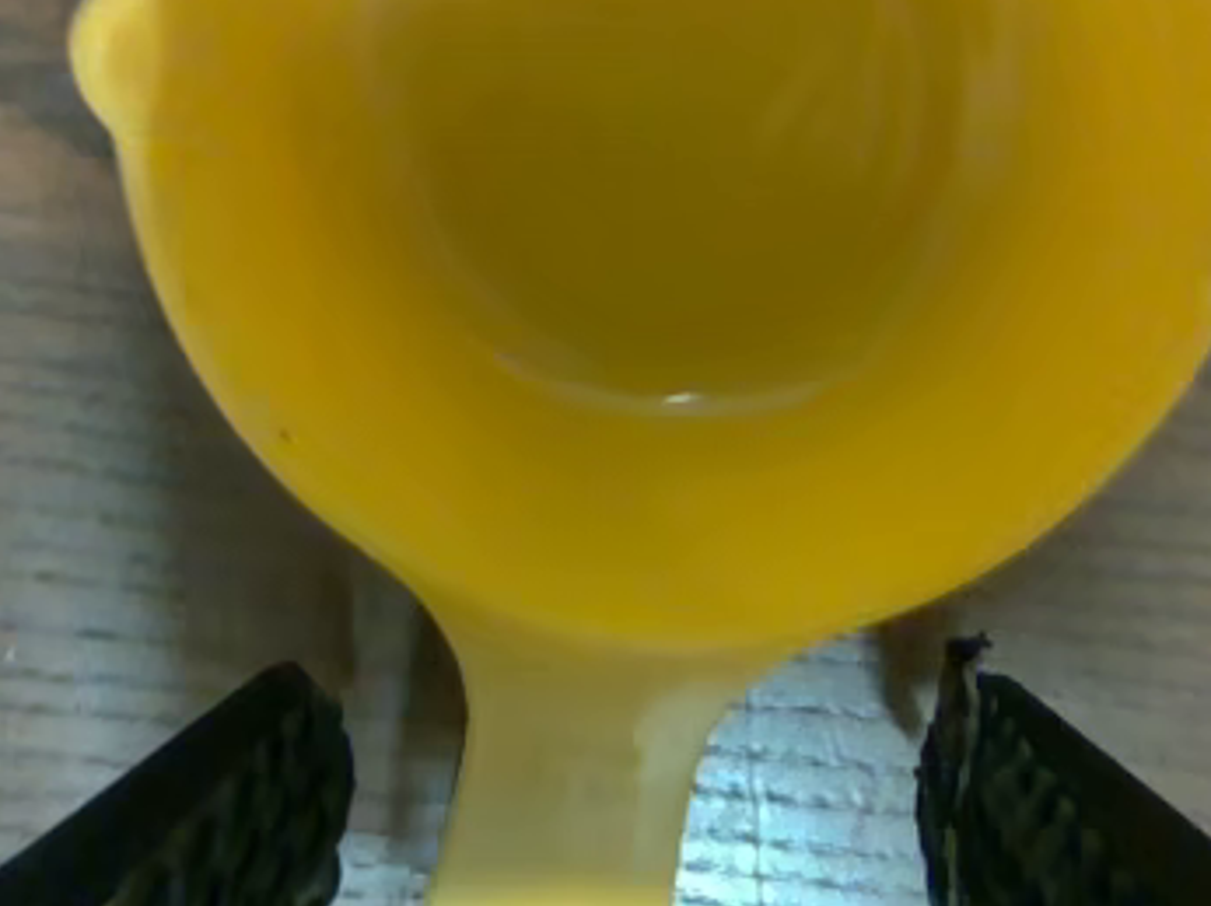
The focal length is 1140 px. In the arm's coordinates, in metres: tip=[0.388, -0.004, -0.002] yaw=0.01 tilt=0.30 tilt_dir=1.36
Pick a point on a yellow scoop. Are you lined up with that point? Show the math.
Yellow scoop: pixel (684, 54)
Where the gripper would land: (631, 743)
Offset right in the picture ≈ 0.004 m
Offset up in the picture ≈ 0.057 m
Picture right, in the arm's axes = (cos(yaw), sin(yaw)) = (cos(0.01), sin(0.01)) = (1.000, 0.010)
Picture up, in the arm's axes = (-sin(yaw), cos(yaw)) = (-0.010, 1.000)
Move = offset right × picture right + offset up × picture up = 0.004 × (1.000, 0.010) + 0.057 × (-0.010, 1.000) = (0.003, 0.057) m
New position = tip + move = (0.388, -0.004) + (0.003, 0.057) = (0.391, 0.053) m
Distance to move = √(0.003² + 0.057²) = 0.057 m
Lined up (within 0.02 m)? 0.057 ≥ 0.02, so no
